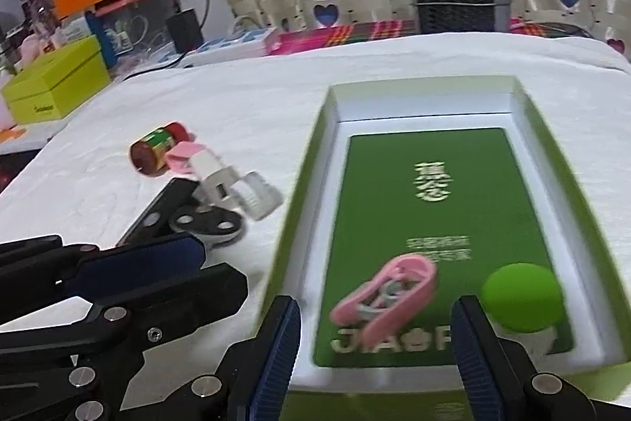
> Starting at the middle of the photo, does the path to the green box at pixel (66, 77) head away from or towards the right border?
away from
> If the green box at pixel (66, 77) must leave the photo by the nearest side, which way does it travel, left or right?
left
